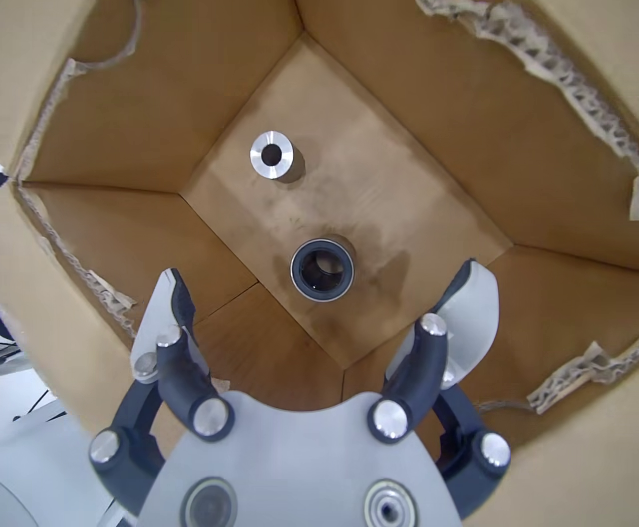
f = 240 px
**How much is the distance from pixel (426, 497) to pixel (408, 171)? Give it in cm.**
22.9 cm.

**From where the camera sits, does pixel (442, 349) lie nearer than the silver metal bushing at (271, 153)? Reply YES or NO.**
YES.

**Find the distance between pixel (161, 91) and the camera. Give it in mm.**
168 mm.

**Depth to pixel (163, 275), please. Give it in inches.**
4.1 in.

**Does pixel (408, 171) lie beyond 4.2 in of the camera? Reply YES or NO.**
YES.

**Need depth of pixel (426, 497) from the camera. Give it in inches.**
1.8 in.

